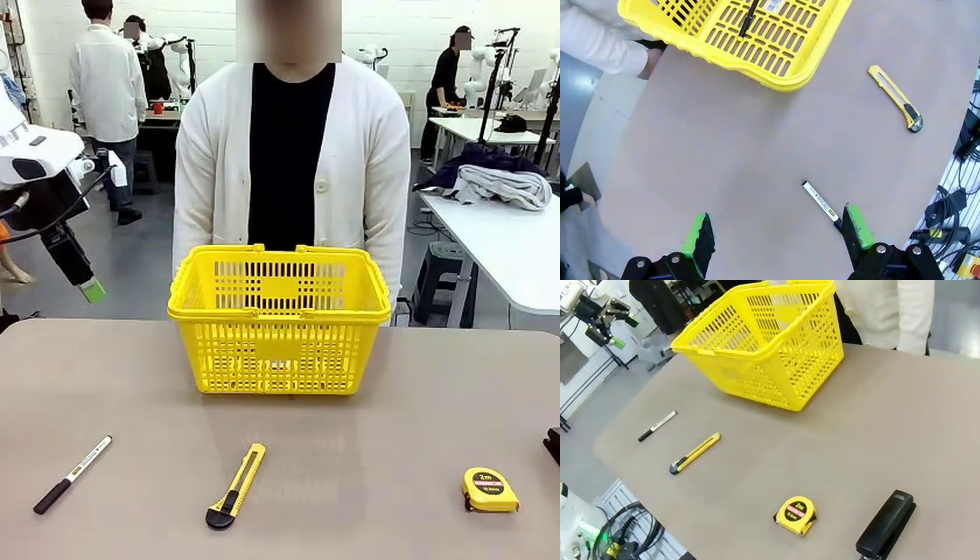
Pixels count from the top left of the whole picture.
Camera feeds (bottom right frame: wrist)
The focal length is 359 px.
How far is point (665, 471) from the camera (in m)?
0.842
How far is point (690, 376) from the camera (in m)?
1.092
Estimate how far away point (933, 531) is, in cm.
46.6
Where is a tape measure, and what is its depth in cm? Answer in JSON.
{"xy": [795, 514], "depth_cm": 56.9}
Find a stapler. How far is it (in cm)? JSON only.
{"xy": [887, 523], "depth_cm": 46.3}
